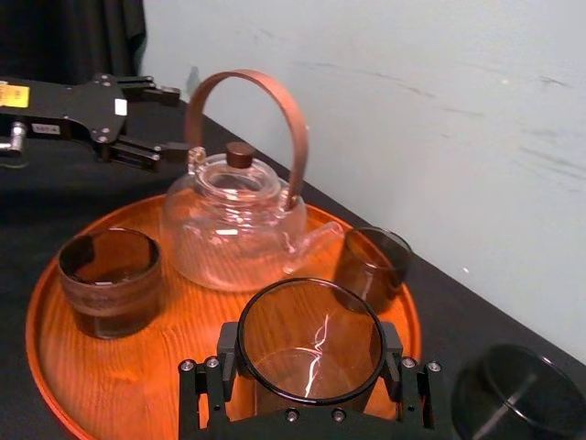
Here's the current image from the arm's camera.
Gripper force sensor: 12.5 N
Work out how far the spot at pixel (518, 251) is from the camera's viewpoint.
Close to 37.3 centimeters.
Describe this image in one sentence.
A gripper holds a dark see-through cup over a round orange wood-look tray with a clear teapot and more cups, while another robot arm reaches in from the left.
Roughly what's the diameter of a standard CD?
about 12 cm
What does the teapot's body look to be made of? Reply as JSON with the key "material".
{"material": "clear glass"}
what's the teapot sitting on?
a round orange tray
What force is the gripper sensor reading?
12.5 N
